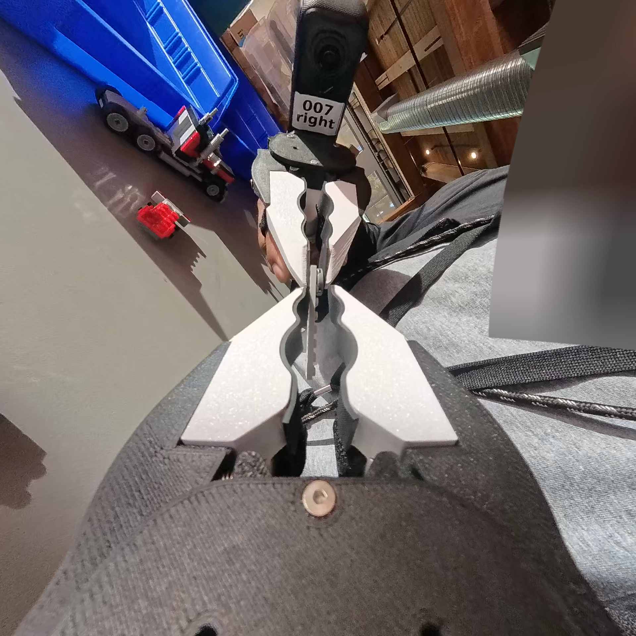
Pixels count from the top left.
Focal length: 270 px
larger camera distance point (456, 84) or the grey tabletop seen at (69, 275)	point (456, 84)
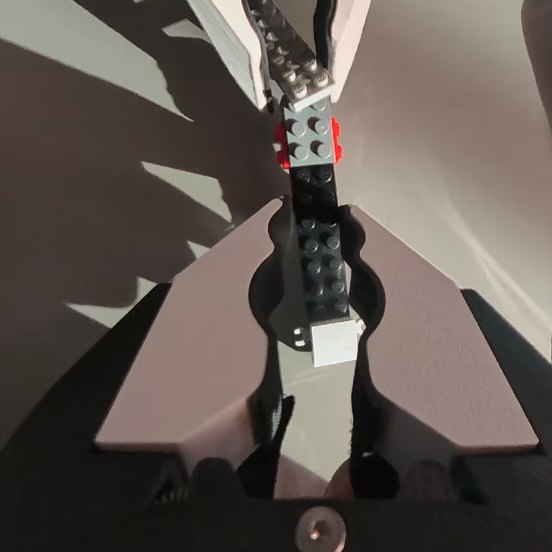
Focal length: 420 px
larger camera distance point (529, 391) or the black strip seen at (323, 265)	black strip seen at (323, 265)
